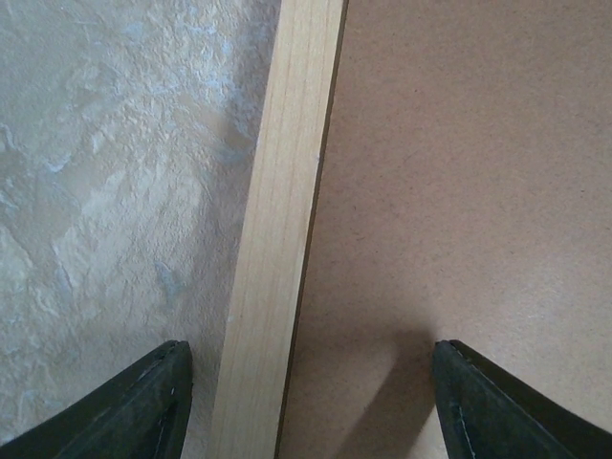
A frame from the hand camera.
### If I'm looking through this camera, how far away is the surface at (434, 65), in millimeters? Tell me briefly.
Around 107 mm.

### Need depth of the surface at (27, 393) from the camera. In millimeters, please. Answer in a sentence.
Its depth is about 94 mm.

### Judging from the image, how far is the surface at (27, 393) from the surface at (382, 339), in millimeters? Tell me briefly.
Around 92 mm.

